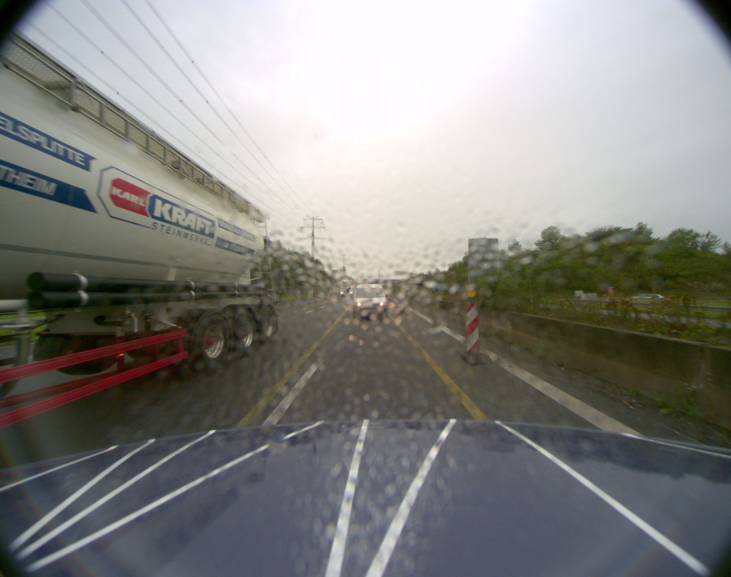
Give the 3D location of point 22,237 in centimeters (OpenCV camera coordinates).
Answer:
(-289, -45, 215)

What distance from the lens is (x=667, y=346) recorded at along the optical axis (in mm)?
3934

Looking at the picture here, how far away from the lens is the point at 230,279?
18.3 ft

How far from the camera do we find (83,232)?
2.57 m

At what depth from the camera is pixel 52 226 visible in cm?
232

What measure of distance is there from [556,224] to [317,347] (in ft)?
292

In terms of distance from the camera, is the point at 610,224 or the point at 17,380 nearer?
the point at 17,380

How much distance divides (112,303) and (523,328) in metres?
7.44

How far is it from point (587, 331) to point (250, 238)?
303 inches

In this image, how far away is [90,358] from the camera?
168 inches

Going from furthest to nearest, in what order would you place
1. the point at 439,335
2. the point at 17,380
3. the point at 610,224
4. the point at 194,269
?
the point at 610,224 > the point at 439,335 > the point at 194,269 > the point at 17,380

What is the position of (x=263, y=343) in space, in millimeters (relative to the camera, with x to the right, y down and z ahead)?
(-2749, 1397, 6845)

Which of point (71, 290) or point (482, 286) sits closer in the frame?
point (71, 290)

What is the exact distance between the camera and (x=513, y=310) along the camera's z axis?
7.17 metres

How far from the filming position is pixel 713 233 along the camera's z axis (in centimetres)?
5811

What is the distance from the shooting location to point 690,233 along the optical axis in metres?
61.1

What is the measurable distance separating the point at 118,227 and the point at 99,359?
3.07m

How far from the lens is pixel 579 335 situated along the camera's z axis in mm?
4470

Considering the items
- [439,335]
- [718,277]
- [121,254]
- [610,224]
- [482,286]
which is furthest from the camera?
[610,224]

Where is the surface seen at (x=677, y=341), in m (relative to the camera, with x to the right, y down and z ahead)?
(5.15, 0.84, 4.26)

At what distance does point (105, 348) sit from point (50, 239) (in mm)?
3073

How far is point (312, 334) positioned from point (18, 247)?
7.67 metres

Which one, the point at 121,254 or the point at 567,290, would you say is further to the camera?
the point at 567,290
